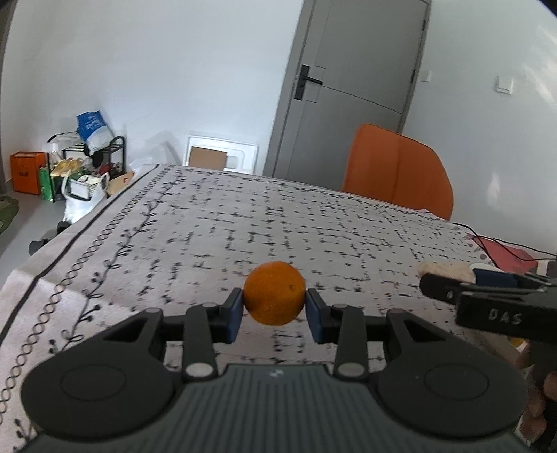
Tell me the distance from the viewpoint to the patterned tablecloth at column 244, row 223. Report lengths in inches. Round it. 13 inches
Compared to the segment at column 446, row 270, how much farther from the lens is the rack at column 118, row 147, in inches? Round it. 49 inches
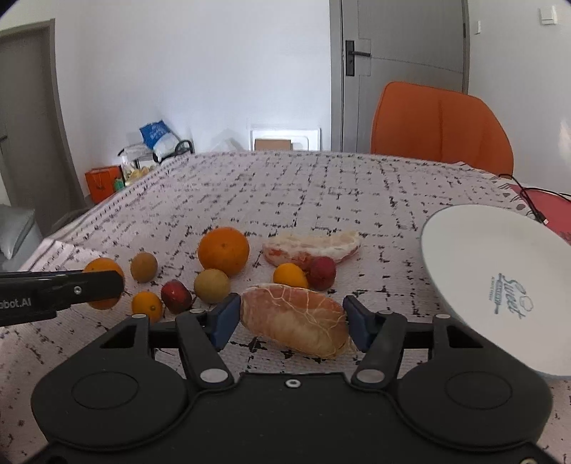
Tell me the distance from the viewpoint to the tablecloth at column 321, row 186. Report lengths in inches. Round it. 14 inches
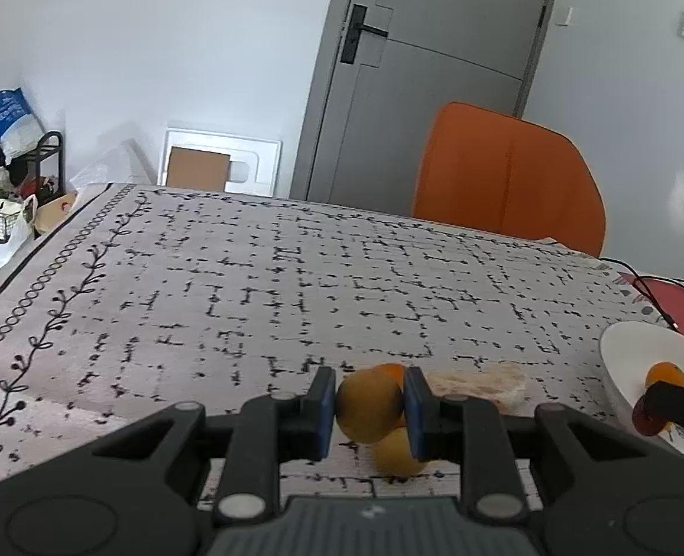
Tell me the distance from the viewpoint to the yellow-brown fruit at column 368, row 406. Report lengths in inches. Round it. 5 inches
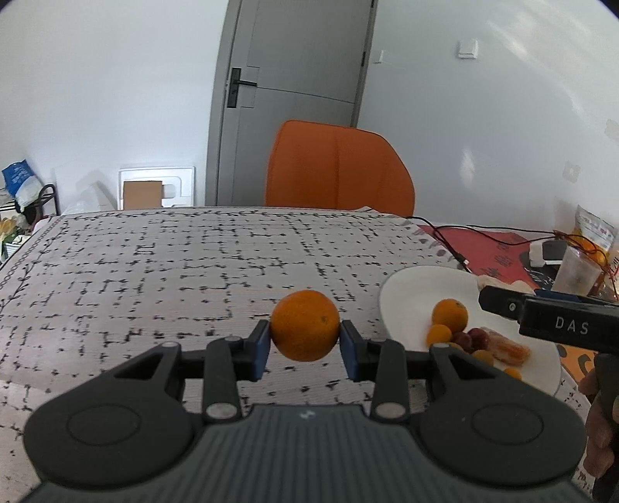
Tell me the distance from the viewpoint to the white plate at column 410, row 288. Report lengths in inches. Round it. 11 inches
